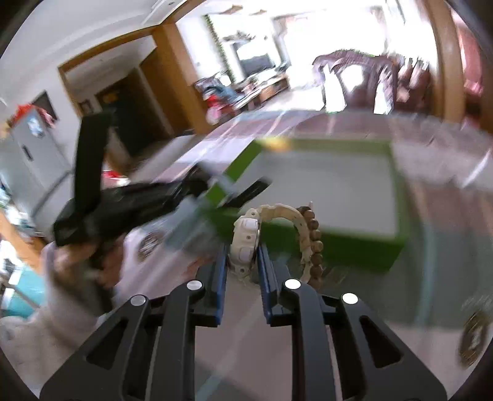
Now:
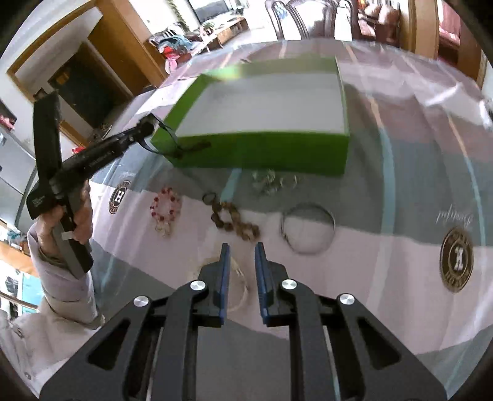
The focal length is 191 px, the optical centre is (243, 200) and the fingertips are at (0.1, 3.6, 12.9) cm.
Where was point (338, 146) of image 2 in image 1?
[390, 250]
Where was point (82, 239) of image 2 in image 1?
[106, 284]
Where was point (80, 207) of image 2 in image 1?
[112, 252]
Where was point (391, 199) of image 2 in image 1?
[427, 293]
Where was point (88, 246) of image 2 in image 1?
[111, 292]
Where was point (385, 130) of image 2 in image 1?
[430, 222]
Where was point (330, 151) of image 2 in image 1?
[380, 253]
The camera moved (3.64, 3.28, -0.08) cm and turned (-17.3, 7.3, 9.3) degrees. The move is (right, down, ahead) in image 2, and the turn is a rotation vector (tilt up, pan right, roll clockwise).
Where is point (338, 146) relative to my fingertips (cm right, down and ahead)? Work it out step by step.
Same point in image 1: (390, 250)
Lens distortion: too large to triangulate
Depth by eye ≈ 16.9 cm
Right of the camera ≈ 9.5 cm
Down from the camera ≈ -5.4 cm
Offset = (right, down, depth) - fingertips = (9.5, -5.4, 16.9) - (0.1, 3.6, 12.9) = (9.4, -9.0, 4.0) cm
Between the fingers? no
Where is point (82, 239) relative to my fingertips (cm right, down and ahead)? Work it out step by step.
Same point in image 1: (106, 284)
Lens distortion: too large to triangulate
Depth by eye ≈ 14.3 cm
Right of the camera ≈ -17.0 cm
Down from the camera ≈ 4.1 cm
Offset = (right, down, depth) - fingertips = (-17.0, 4.1, 14.3) - (0.1, 3.6, 12.9) = (-17.1, 0.5, 1.4) cm
Between the fingers? no
